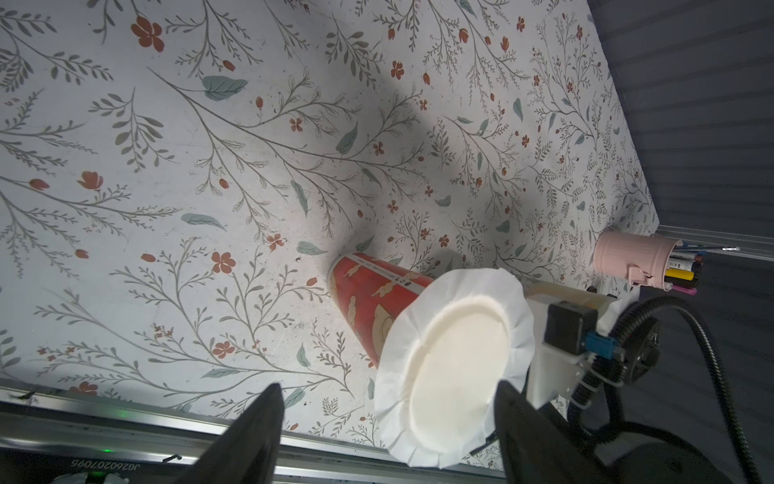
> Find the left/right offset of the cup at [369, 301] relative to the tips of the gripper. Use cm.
1.2 cm to the left
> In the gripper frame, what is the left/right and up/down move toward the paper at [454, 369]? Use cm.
3.8 cm to the right; 3.8 cm down
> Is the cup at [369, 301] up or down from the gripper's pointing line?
down
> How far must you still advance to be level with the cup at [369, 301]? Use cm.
9.7 cm
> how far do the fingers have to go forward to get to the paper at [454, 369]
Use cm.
4.1 cm
